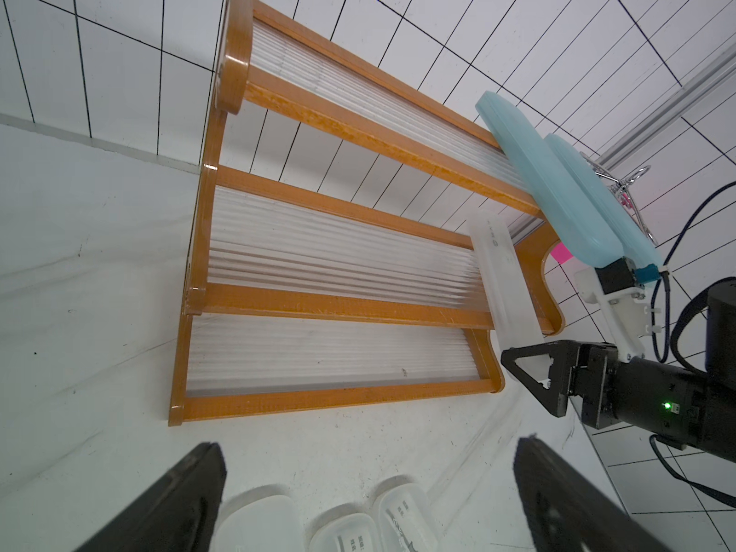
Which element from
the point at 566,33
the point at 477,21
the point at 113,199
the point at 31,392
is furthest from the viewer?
the point at 566,33

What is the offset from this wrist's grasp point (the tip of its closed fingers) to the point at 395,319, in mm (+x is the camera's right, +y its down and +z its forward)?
(31, -10, 219)

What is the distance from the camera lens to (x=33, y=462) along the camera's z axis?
9.33 inches

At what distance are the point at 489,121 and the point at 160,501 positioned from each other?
0.377m

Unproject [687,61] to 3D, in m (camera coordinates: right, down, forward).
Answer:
(0.557, -0.352, 0.558)

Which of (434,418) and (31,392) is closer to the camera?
(31,392)

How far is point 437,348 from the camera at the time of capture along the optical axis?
1.780 feet

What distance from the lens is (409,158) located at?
0.206 m

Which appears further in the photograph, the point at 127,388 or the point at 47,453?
the point at 127,388

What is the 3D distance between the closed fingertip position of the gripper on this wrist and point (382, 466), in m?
0.342

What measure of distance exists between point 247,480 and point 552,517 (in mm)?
315

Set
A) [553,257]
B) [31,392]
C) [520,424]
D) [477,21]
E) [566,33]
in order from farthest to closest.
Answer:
[553,257] > [520,424] > [566,33] > [477,21] > [31,392]

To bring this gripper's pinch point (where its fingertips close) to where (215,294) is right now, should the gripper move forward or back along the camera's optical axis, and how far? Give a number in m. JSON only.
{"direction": "forward", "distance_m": 0.132}

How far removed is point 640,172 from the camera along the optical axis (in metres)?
0.651

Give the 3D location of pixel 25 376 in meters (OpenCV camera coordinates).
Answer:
(-0.298, 0.082, 0.258)

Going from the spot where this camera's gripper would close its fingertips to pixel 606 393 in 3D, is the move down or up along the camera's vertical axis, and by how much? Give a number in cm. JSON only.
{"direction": "down", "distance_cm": 3.8}

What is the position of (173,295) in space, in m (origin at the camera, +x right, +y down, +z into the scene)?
(-0.231, 0.021, 0.358)

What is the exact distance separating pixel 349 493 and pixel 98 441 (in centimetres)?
25.3

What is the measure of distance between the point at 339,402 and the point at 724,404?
323 millimetres

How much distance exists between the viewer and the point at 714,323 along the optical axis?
208mm

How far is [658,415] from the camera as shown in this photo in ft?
0.761

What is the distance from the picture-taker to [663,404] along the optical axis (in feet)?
0.758

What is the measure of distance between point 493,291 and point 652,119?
1.856 feet

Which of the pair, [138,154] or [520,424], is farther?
[520,424]

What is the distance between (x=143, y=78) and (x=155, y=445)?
0.407 meters

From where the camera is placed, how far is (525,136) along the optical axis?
31.6 cm

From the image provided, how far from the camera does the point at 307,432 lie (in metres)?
0.361
